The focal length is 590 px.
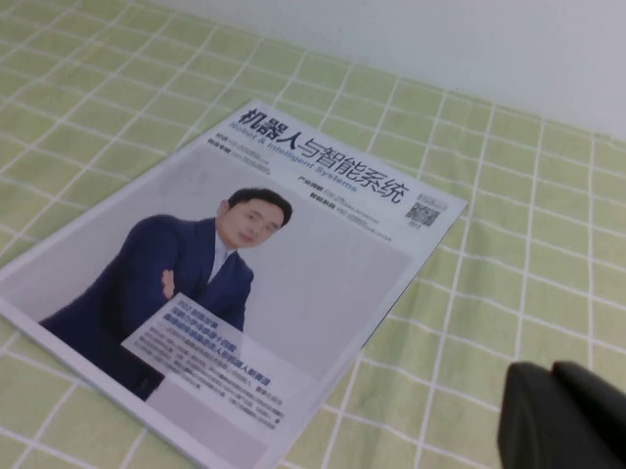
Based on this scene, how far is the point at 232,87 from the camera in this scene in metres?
0.560

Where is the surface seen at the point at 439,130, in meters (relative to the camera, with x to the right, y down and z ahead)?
(0.121, -0.110, 0.558)

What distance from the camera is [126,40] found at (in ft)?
1.945

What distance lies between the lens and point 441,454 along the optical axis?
340 mm

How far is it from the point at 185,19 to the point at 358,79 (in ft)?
0.657

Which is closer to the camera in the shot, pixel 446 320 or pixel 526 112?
pixel 446 320

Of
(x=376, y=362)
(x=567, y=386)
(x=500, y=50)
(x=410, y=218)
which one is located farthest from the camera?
(x=500, y=50)

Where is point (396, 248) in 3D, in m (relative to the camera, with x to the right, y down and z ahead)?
(0.065, 0.001, 0.446)

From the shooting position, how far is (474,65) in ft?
1.913

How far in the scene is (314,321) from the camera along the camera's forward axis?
15.33 inches

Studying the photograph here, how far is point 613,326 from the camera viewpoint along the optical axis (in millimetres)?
426

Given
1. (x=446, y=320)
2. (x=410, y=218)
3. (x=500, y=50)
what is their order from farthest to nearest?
(x=500, y=50) → (x=410, y=218) → (x=446, y=320)

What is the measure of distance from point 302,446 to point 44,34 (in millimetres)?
476

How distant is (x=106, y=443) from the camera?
12.54 inches

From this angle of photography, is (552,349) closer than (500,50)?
Yes

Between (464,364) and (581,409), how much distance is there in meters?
0.299

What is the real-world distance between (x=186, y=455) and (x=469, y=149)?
0.371 m

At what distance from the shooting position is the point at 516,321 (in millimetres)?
416

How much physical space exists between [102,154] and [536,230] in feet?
1.157

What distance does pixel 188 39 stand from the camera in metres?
0.609

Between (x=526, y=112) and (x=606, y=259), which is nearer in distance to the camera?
(x=606, y=259)

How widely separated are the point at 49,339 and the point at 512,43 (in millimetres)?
465

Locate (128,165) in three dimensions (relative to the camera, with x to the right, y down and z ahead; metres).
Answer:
(-0.143, -0.064, 0.467)
